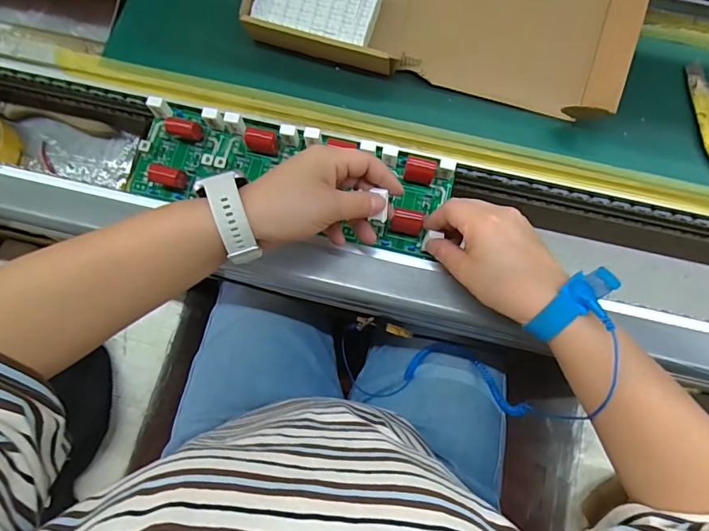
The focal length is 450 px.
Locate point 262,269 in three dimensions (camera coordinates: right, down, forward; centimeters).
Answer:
(-8.1, 0.4, 39.2)

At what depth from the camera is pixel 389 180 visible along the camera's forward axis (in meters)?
0.348

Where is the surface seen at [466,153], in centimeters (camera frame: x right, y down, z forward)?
(10.4, -10.4, 41.4)

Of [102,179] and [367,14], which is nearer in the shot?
[367,14]

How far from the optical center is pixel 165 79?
431 millimetres

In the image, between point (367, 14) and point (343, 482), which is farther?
point (367, 14)

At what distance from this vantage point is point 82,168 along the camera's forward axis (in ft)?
1.684

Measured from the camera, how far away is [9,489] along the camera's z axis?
251 millimetres

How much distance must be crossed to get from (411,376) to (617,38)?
0.394 meters

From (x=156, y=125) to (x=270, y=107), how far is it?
0.110 meters

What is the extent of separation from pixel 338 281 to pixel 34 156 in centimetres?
41.2

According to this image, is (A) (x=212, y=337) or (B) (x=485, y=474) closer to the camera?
(B) (x=485, y=474)

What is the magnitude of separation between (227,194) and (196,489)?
176mm

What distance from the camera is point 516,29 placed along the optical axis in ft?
1.457

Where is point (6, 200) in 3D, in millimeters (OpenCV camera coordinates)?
(-315, -59, 410)

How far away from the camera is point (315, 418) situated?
33.5 cm

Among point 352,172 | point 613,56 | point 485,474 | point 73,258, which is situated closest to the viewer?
point 73,258

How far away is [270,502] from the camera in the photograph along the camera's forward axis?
0.794ft

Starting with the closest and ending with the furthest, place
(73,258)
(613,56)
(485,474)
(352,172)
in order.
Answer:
1. (73,258)
2. (352,172)
3. (613,56)
4. (485,474)

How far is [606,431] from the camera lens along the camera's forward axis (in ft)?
1.033

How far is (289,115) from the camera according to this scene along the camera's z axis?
0.430 metres

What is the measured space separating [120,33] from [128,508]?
1.415ft

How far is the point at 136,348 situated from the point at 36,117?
0.304 m
